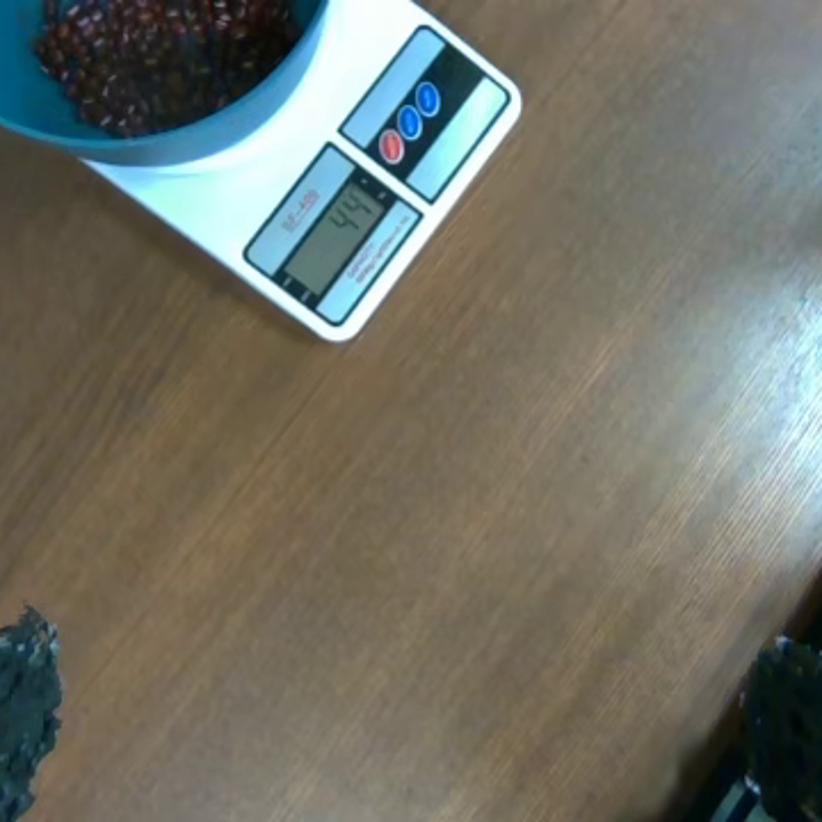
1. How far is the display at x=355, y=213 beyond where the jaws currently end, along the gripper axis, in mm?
279 mm
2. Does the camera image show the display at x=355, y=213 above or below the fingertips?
above
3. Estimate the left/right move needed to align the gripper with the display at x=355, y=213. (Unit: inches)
1.1 in to the left
